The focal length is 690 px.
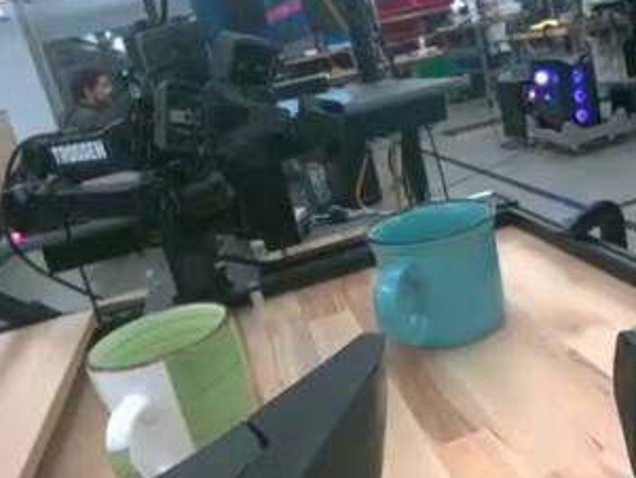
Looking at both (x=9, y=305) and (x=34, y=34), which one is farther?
(x=34, y=34)

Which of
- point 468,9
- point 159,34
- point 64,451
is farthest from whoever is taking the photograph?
point 468,9

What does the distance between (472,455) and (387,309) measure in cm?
16.6

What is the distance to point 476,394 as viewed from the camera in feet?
1.531

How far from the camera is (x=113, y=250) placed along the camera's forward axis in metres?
1.077

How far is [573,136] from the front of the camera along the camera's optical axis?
173.93 inches

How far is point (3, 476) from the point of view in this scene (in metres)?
0.456

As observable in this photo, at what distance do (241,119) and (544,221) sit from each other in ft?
1.148

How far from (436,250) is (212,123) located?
224 millimetres

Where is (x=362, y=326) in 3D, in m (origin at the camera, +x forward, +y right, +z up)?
(0.631, 0.043, -0.080)

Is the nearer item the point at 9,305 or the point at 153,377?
the point at 153,377

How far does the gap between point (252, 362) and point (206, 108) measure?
0.726 ft

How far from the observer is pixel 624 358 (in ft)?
0.313

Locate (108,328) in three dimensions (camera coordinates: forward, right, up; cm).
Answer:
(76.3, -21.3, -9.4)

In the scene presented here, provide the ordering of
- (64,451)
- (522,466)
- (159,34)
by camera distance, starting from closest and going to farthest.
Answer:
(522,466) < (64,451) < (159,34)

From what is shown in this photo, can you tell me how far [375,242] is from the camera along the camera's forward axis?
21.23 inches

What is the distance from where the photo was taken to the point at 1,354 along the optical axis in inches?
26.72

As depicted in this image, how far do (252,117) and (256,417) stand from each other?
522 mm

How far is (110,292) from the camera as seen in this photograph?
962mm

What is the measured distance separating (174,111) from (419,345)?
283 millimetres

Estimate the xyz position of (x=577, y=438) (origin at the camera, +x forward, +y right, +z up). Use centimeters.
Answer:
(38.8, 15.5, -11.9)

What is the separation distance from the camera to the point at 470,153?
5039 millimetres

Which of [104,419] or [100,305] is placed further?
[100,305]
